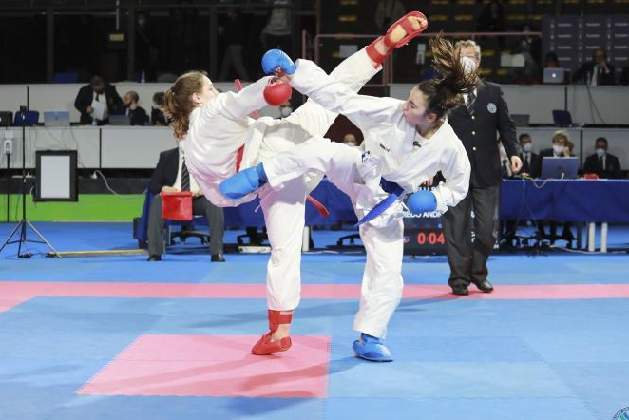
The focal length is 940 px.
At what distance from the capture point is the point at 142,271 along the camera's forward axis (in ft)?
31.4

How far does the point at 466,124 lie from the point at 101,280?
370 centimetres

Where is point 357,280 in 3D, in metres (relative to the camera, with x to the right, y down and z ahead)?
(0.41, 0.67, 8.92)

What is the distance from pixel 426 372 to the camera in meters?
5.07

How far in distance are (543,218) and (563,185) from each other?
47cm

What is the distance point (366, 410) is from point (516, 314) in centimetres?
296

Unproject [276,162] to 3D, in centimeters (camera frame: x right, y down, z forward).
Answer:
(-20, -26, 507)

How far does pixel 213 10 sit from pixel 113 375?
13519 mm

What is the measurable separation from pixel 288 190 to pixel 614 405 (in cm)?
208

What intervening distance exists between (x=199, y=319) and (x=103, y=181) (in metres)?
9.92

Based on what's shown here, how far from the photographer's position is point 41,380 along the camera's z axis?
4.85 meters

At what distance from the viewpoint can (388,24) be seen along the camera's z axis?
19111mm

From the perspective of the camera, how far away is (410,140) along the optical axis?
5.01 metres

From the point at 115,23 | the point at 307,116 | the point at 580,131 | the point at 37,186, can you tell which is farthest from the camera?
the point at 115,23

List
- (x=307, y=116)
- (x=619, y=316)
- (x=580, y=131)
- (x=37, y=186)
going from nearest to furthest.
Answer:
(x=307, y=116), (x=619, y=316), (x=37, y=186), (x=580, y=131)

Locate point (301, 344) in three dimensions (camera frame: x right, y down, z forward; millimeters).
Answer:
(-79, 832, 5794)

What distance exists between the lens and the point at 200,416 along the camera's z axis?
4194mm

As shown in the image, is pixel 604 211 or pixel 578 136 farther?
pixel 578 136

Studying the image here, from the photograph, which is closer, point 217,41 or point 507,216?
point 507,216

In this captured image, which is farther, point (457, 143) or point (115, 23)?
point (115, 23)

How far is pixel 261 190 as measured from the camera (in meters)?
5.34

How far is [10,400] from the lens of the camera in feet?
14.6

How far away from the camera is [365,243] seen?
5413 mm
